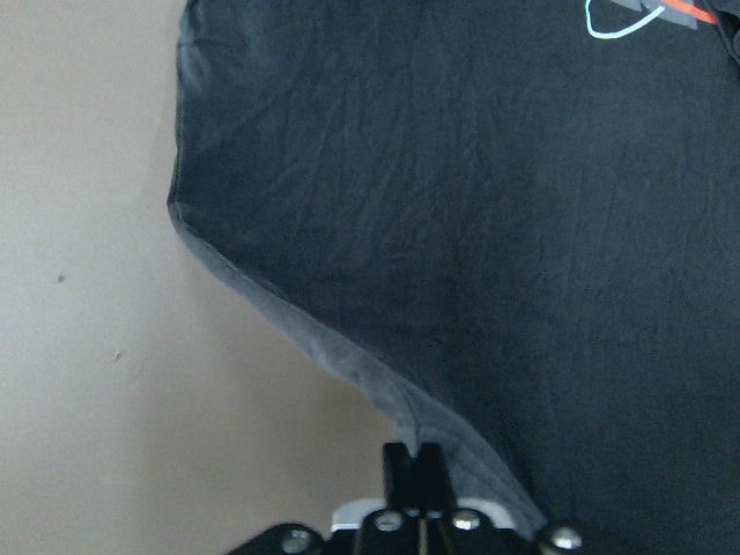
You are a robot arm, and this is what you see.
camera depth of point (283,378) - 25.4 cm
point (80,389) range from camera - 22.9 cm
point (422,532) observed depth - 11.0 cm
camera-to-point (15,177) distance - 23.7 cm
